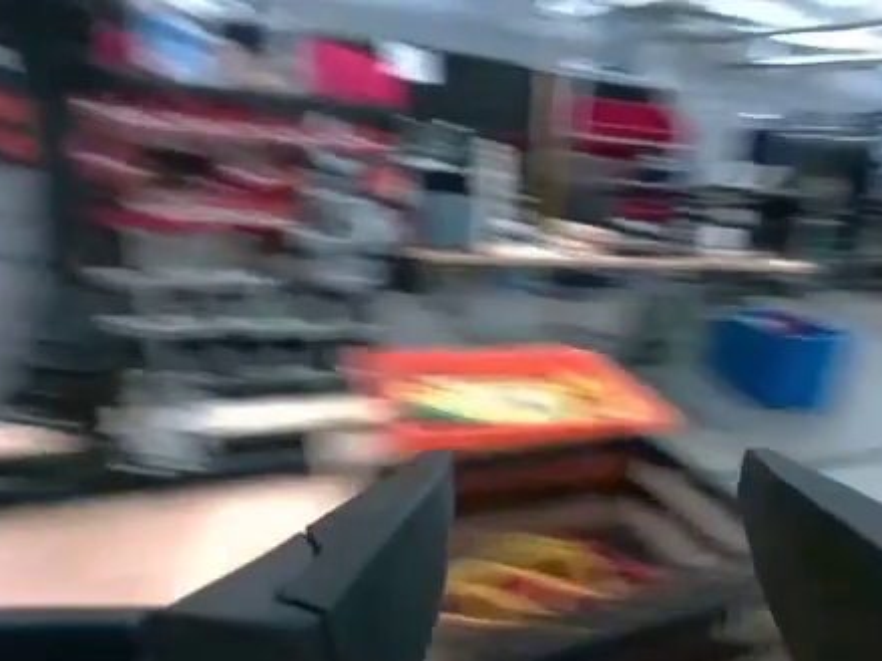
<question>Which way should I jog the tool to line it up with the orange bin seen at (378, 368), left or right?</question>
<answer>Left</answer>
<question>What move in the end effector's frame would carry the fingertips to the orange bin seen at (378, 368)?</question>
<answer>Left by 10.1 cm, down by 8.2 cm, forward by 26.7 cm</answer>
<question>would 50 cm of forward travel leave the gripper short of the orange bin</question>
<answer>No</answer>
